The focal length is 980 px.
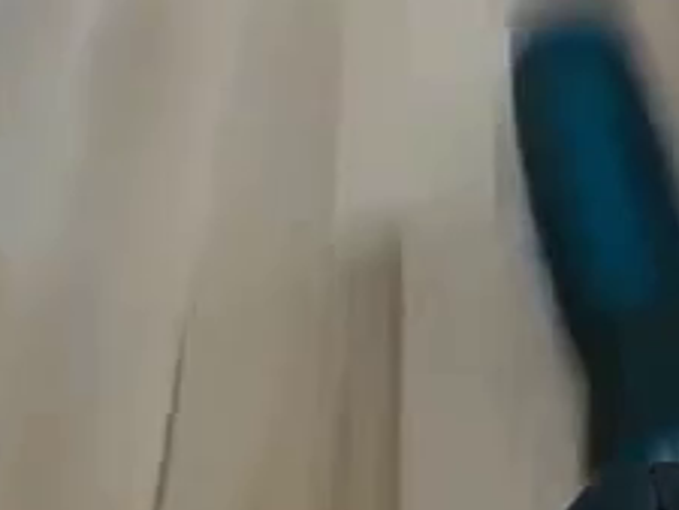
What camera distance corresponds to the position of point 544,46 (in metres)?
0.254

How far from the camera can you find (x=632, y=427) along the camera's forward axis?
17.6 cm

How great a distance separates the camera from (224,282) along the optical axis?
0.861 feet

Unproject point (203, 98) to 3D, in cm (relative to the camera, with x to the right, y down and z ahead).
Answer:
(-3.8, -4.6, 31.0)

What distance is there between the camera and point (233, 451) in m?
0.229

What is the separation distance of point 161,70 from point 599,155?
0.157 m

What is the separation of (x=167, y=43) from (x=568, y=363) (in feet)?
0.604

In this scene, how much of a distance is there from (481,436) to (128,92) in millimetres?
174

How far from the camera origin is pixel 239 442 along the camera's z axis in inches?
9.06

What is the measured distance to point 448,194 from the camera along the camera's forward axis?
0.251m

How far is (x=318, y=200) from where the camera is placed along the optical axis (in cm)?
26.7

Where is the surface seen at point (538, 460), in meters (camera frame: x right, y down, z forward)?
(0.041, 0.043, 0.198)

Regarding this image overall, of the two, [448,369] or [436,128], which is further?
[436,128]

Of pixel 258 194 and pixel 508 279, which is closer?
pixel 508 279

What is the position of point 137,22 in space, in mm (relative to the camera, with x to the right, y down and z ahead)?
(-62, -74, 346)

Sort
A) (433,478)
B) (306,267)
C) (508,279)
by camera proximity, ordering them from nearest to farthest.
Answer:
(433,478) → (508,279) → (306,267)

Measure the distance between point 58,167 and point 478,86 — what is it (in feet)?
0.419

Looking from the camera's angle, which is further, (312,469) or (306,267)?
(306,267)

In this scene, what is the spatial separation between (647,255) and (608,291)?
0.014 metres

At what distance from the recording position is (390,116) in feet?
0.906

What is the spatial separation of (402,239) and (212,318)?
51 millimetres

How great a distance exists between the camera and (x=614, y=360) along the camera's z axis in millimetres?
186

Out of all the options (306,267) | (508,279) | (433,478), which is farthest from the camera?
(306,267)
